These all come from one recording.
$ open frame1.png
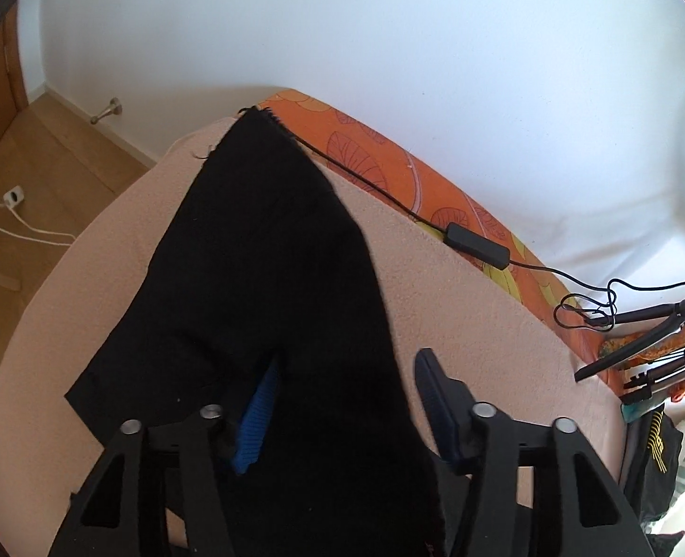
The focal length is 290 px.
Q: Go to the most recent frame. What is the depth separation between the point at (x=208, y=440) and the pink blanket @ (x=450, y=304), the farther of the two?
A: 14.9 centimeters
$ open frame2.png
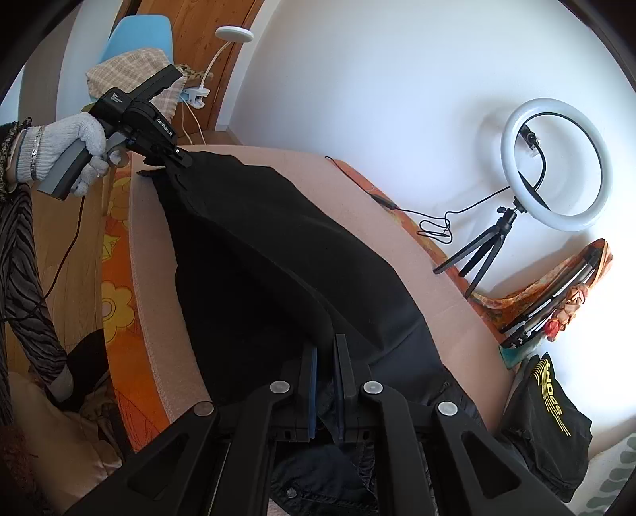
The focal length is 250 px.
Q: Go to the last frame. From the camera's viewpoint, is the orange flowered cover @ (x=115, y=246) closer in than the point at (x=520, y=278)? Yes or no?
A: yes
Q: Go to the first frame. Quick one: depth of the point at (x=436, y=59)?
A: 20.5 centimeters
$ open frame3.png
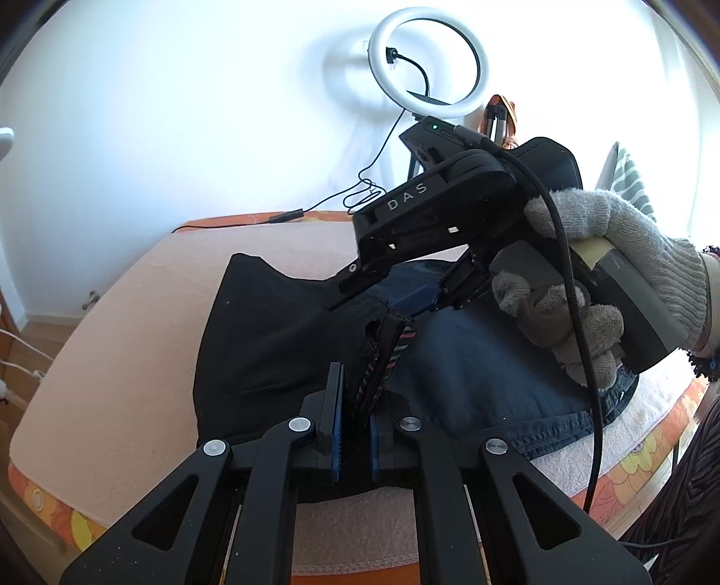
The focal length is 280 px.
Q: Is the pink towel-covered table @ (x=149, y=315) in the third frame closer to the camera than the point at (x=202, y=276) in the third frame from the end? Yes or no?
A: no
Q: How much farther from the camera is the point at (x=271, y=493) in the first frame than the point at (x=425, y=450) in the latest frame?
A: 4.6 centimeters
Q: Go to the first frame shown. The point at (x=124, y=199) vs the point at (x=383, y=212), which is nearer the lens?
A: the point at (x=124, y=199)
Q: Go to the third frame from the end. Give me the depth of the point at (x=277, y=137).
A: 22.0 centimeters
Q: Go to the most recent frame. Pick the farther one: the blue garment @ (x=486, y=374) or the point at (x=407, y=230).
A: the blue garment @ (x=486, y=374)
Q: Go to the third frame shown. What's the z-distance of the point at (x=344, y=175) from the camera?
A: 55.9 centimeters
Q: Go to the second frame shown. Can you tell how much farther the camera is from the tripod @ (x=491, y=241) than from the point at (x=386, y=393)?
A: 32.2 centimeters
